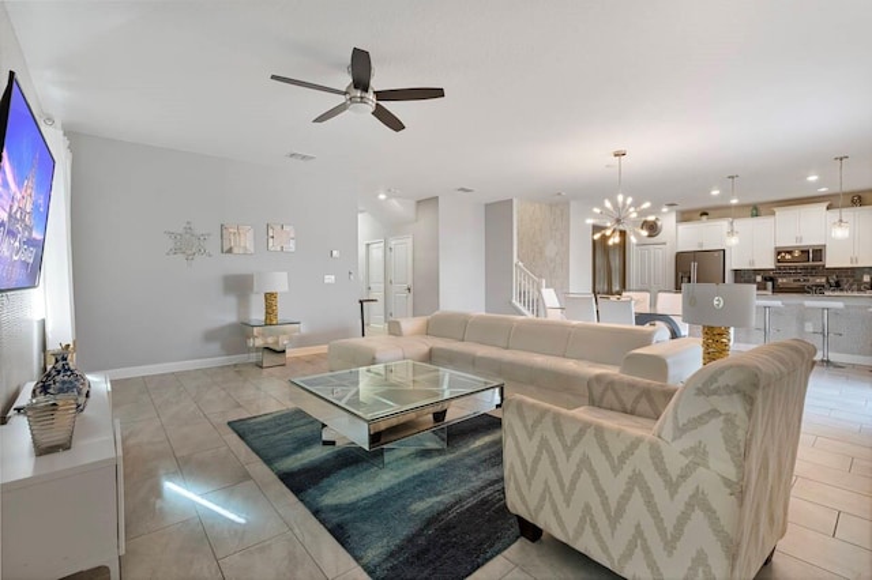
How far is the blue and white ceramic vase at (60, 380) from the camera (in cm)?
194.6
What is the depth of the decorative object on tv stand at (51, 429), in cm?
159.0
